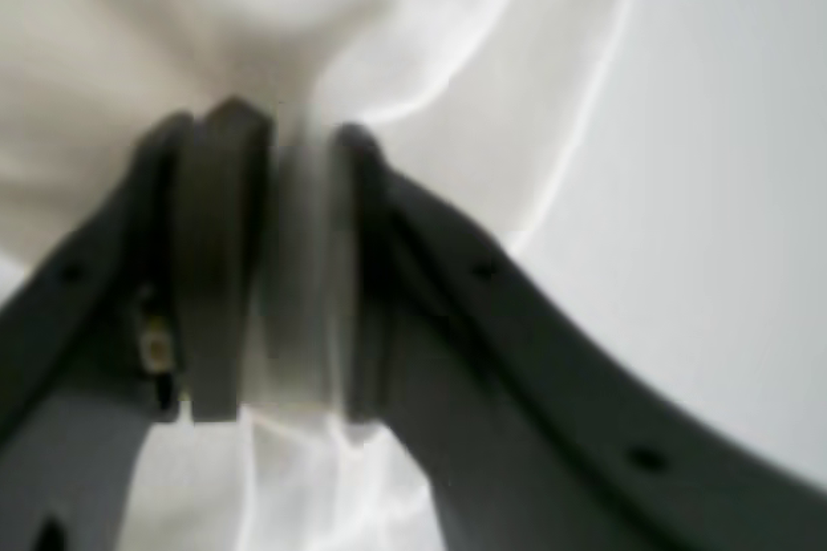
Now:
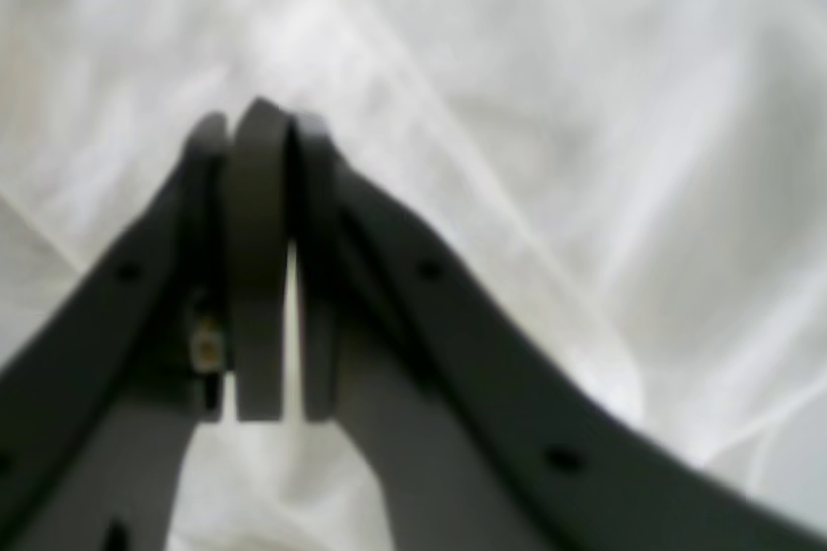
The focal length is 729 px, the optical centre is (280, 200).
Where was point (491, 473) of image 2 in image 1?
on the gripper
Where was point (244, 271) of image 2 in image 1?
on the gripper
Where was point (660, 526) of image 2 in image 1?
on the gripper
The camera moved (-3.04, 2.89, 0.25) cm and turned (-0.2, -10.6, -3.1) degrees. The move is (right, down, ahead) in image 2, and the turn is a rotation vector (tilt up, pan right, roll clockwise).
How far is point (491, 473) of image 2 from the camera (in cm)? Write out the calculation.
Match in image 1: it moves with the camera, so can't triangulate
Estimated depth ≈ 5.8 cm
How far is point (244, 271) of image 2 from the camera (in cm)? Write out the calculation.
Match in image 1: it moves with the camera, so can't triangulate
Estimated depth ≈ 9.2 cm
